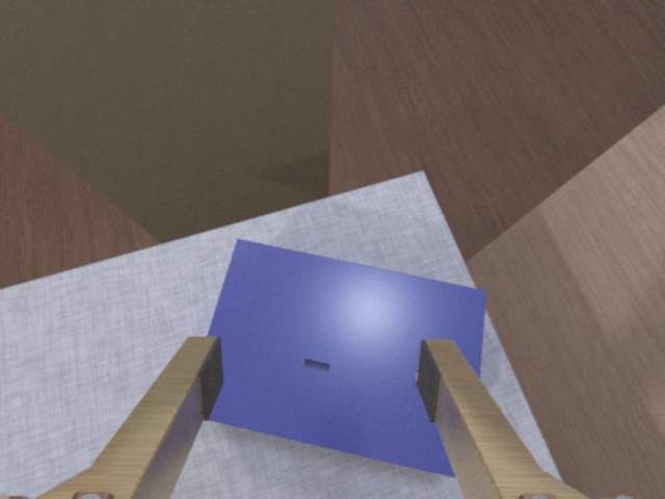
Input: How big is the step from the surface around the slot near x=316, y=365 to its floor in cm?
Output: 1.0 cm
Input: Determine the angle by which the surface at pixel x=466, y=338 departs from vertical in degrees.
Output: 90 degrees
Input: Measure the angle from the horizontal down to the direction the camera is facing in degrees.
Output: 71 degrees
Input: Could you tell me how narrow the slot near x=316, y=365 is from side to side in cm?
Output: 0.5 cm
